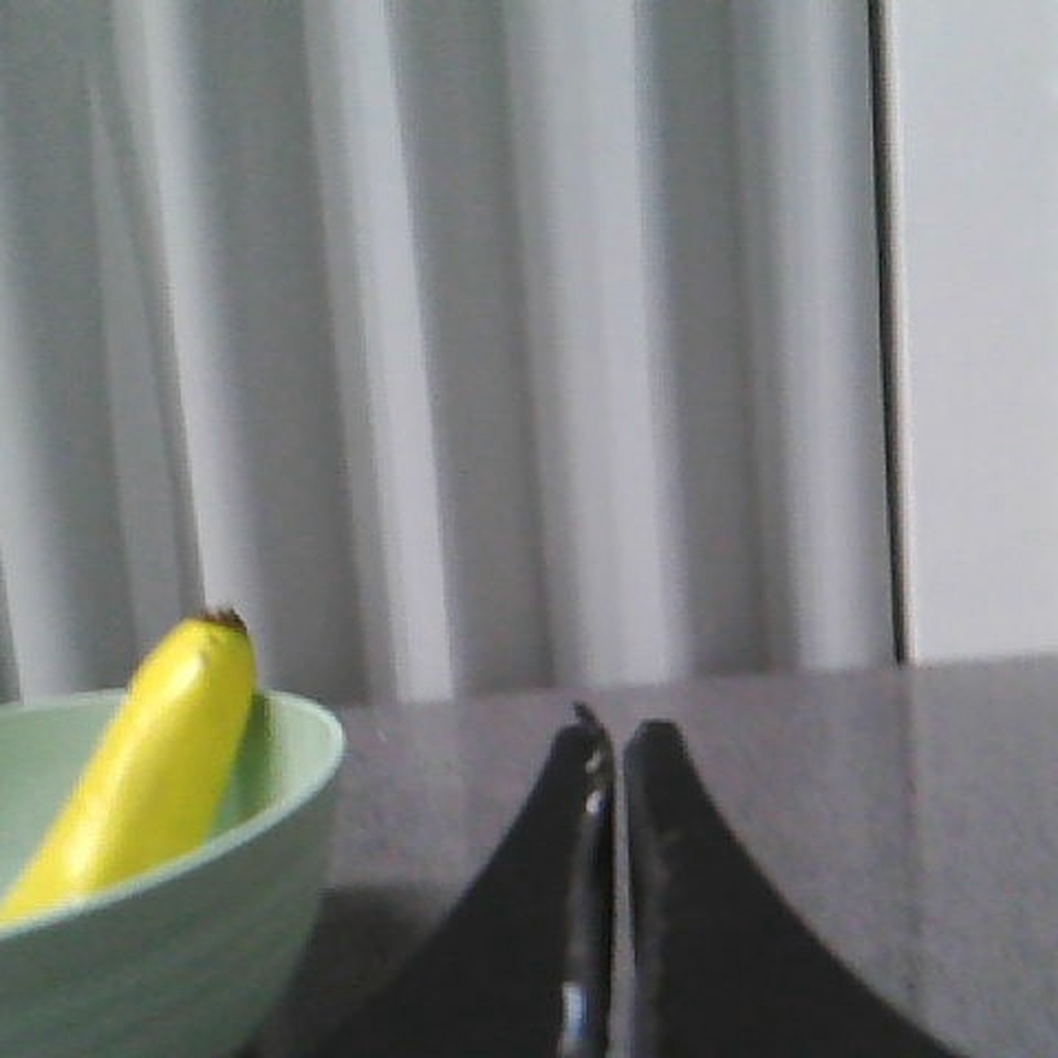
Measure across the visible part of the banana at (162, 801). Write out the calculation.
Actual span ≈ 4.3 cm
Opposite edges: (92, 758), (210, 830)
Apparent span = √((210 − 92)² + (830 − 758)²) = 138 px
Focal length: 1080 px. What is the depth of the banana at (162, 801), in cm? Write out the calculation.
Distance = focal length × actual span ÷ apparent span = 1080 × 4.3 ÷ 138 = 33.7 cm
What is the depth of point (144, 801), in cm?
33.7
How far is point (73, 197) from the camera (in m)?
0.68
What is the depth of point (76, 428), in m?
0.69
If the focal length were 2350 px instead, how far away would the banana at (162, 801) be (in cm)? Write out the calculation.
Distance = focal length × actual span ÷ apparent span = 2350 × 4.3 ÷ 138 = 73.2 cm
